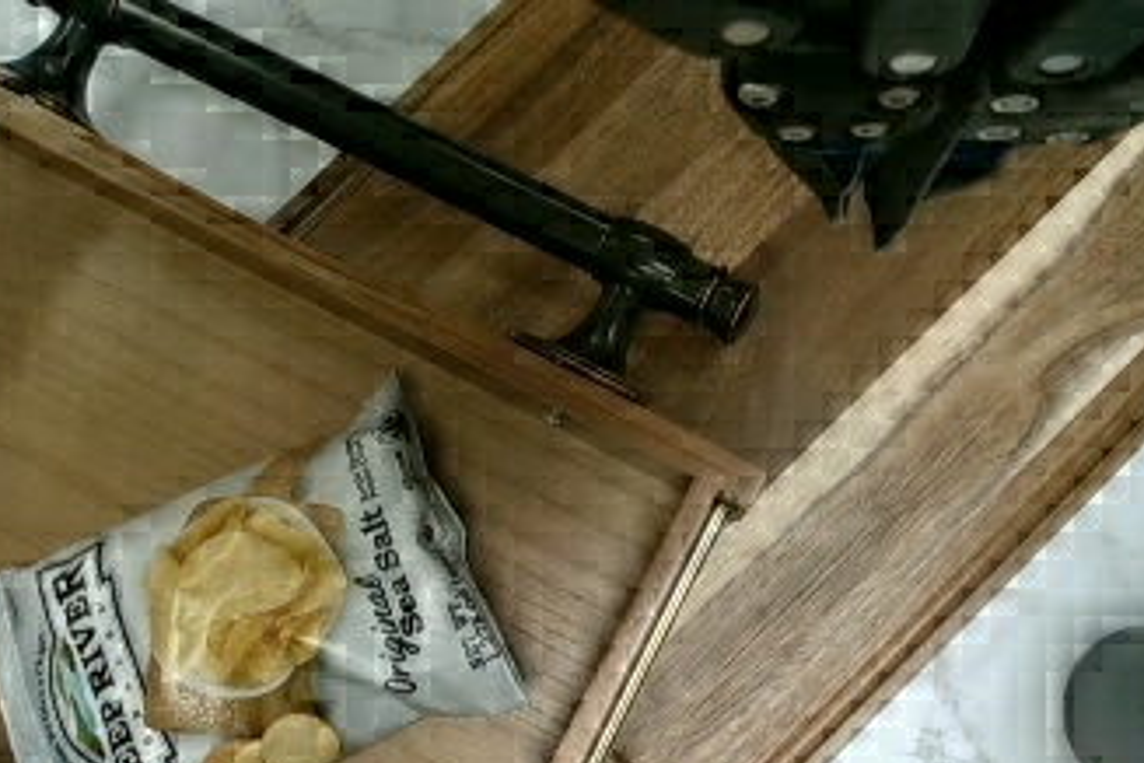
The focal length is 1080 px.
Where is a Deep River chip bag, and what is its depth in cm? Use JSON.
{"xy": [250, 631], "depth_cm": 37.0}
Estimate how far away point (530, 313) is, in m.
0.444
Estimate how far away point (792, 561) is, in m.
0.425
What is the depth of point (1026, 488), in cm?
42.8
